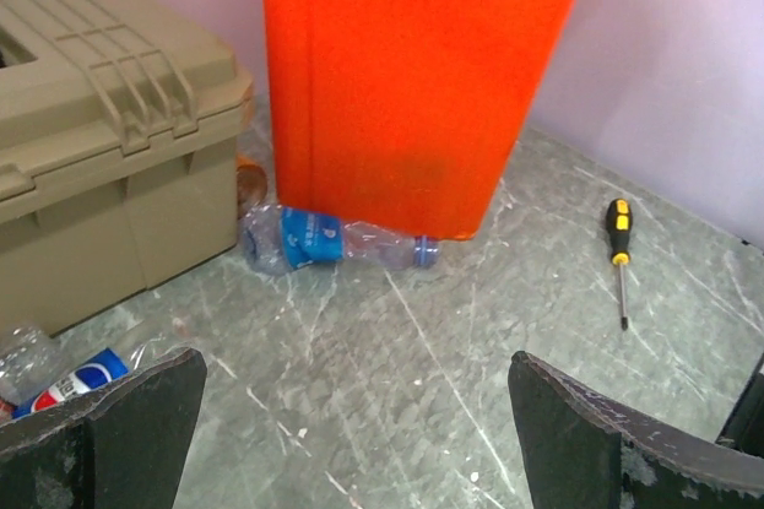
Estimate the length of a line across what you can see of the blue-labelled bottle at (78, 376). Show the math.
Actual size ~ 14.6 cm
Edge pixels: (16, 408), (184, 324)
Apparent size = sqrt((184 - 16)**2 + (408 - 324)**2) = 188 px
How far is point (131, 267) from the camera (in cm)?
46.5
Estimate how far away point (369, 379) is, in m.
0.469
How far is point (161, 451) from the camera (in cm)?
12.0
